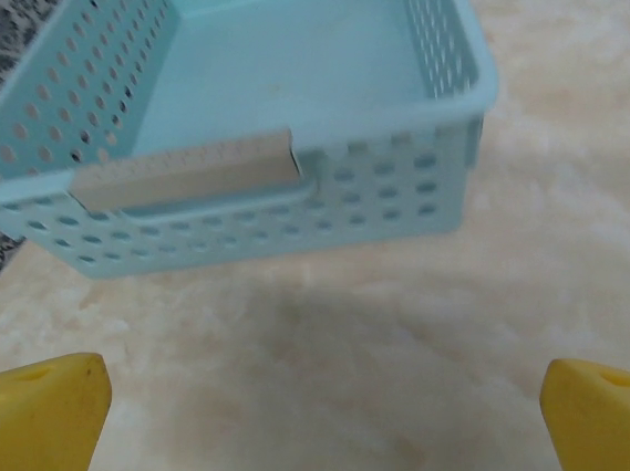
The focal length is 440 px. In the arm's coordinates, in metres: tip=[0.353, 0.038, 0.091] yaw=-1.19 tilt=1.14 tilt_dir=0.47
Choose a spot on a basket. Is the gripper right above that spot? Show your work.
Basket: at (212, 106)
Spot straight below the gripper: (365, 452)
Offset right in the picture ≈ -0.091 m
Offset up in the picture ≈ 0.212 m
Picture right, in the arm's axes = (cos(yaw), sin(yaw)) = (cos(-1.19), sin(-1.19)) = (0.372, -0.928)
Picture up, in the arm's axes = (-sin(yaw), cos(yaw)) = (0.928, 0.372)
Move = offset right · picture right + offset up · picture up = -0.091 · (0.372, -0.928) + 0.212 · (0.928, 0.372) = (0.163, 0.163) m
Target = tip + move = (0.353, 0.038) + (0.163, 0.163) = (0.516, 0.201) m
Distance to move = √(0.163² + 0.163²) = 0.231 m
Lined up (within 0.02 m)? 0.231 ≥ 0.02, so no
